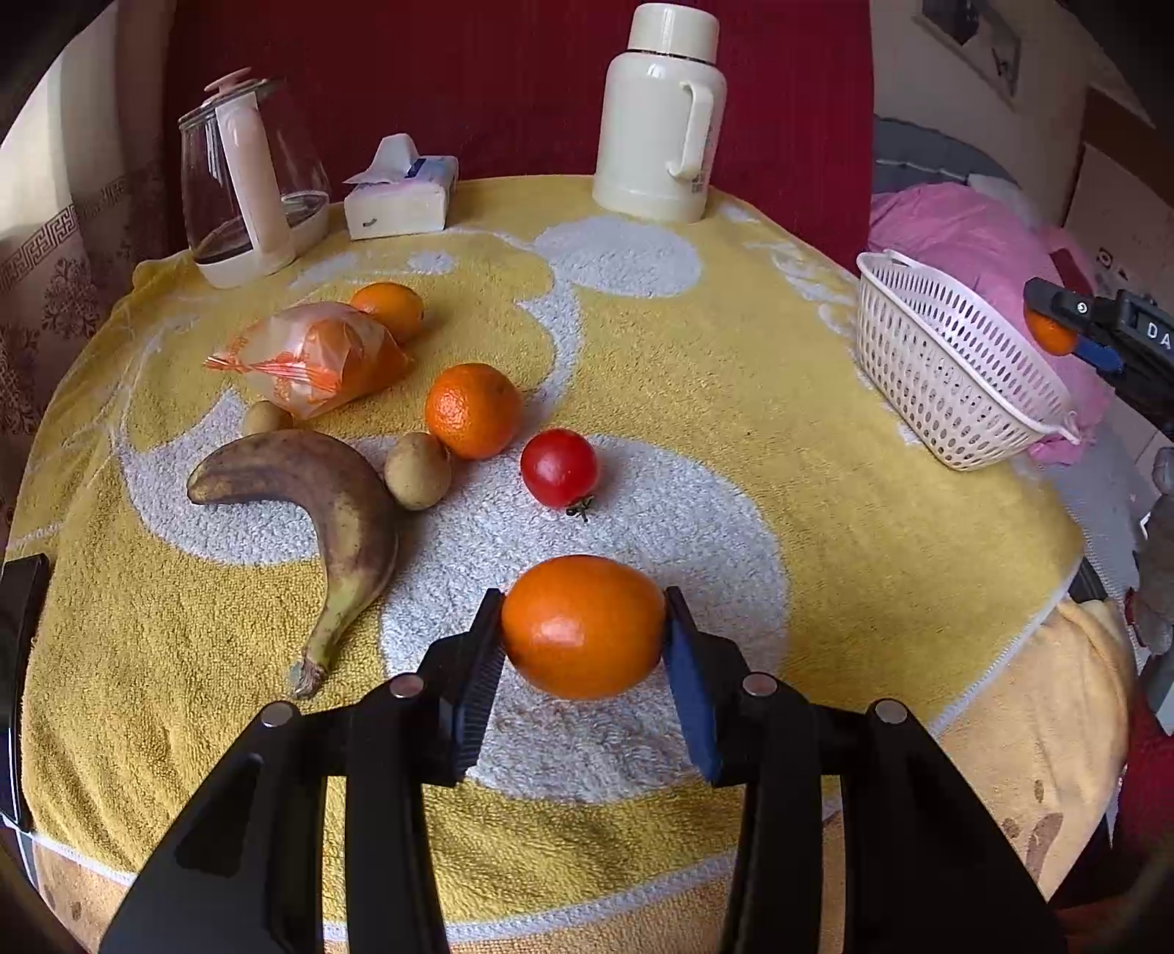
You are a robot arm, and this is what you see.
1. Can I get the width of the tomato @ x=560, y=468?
2.9 centimeters
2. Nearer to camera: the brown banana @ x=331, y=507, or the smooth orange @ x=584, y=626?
the smooth orange
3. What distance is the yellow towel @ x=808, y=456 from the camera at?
20.1 centimeters
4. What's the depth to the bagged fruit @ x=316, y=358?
15.5 centimeters
